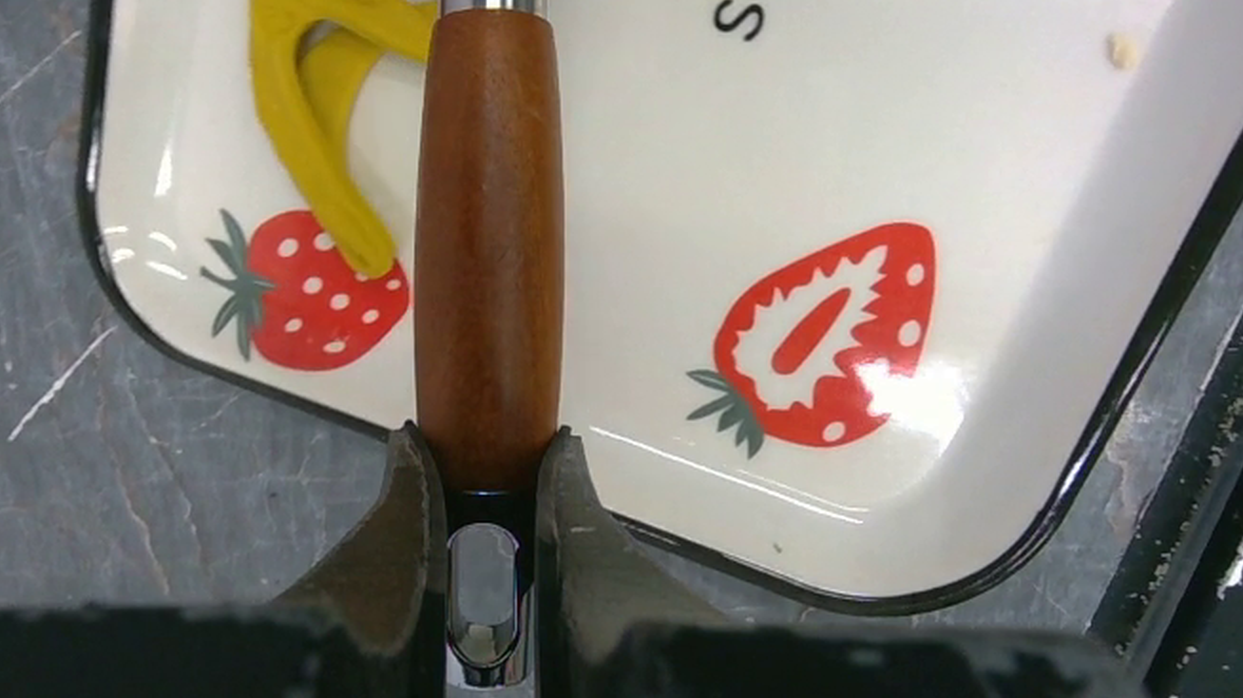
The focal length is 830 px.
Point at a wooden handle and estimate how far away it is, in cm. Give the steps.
Position in the image: (489, 234)
Edge pixels: (415, 250), (563, 250)
Apparent size = 563 - 415 = 148 px
True size ≈ 2.3 cm
Distance from the camera = focal length × true size / apparent size = 830 × 2.3 / 148 = 12.9 cm
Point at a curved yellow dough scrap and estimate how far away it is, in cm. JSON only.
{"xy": [305, 90], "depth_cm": 21.5}
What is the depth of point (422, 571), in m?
0.086
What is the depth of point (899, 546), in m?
0.209
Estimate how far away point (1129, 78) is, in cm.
17.0
